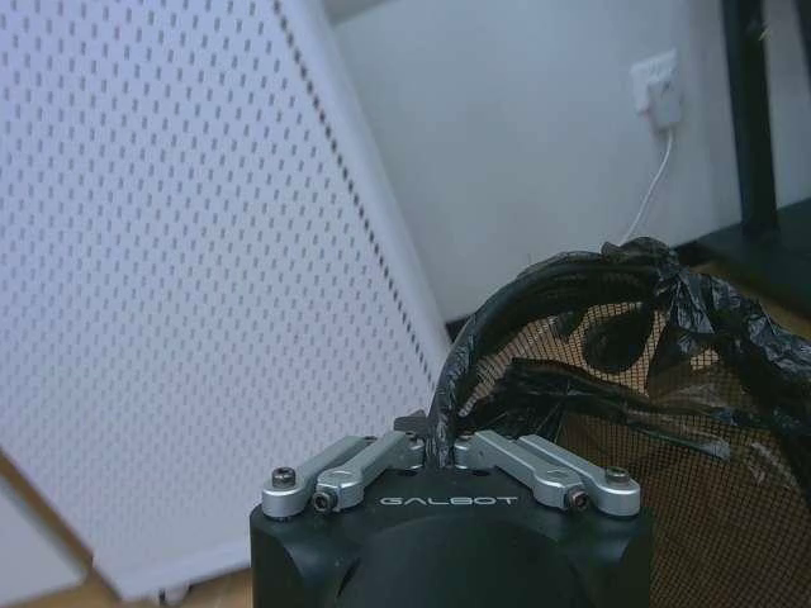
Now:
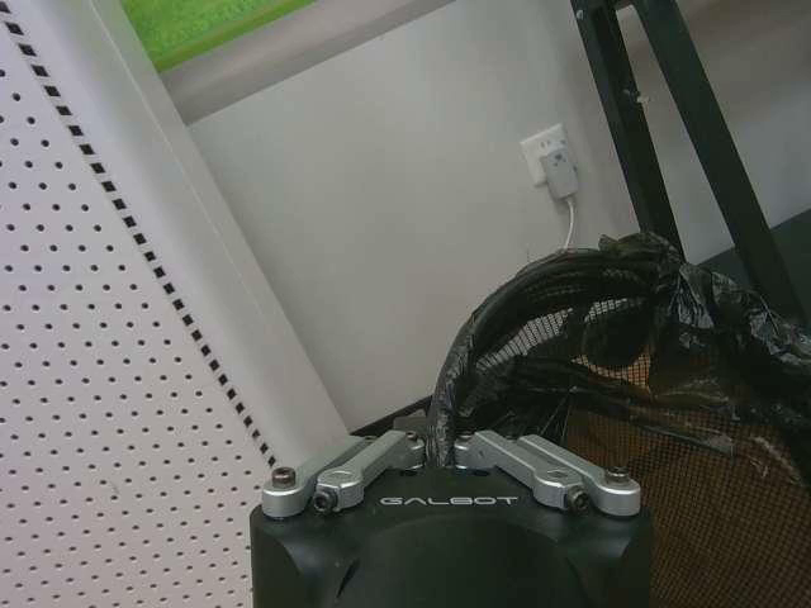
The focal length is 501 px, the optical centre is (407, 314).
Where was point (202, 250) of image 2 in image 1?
[373, 160]
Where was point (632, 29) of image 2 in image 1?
out of view
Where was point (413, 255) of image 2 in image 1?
[511, 172]
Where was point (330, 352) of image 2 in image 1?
[425, 254]
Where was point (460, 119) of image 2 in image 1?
[575, 41]
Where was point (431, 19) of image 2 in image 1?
out of view
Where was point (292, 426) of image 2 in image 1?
[425, 306]
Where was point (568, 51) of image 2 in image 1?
out of view
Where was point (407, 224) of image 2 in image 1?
[509, 143]
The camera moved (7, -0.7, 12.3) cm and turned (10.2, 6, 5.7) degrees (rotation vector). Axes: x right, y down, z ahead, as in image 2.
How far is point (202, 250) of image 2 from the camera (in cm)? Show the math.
In image 1: (373, 160)
Lens distortion: small
With the camera's turn undone = (373, 160) rotated by (-10.2, -6, -5.7) degrees = (311, 259)
Parallax in x = 311 − 202 = 109 px
Pixels from centre = 311 − 407 = -96 px
Depth = (focal length × move right − pixels from centre × move ahead) / parallax = (501 × 7 − (-96) × 12.3) / 109 = (3507 − (-1180.8)) / 109 = 4687.8 / 109 = 43.0 cm
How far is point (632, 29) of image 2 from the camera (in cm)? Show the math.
In image 1: out of view, so can't triangulate
Estimated depth ≈ 87.5 cm
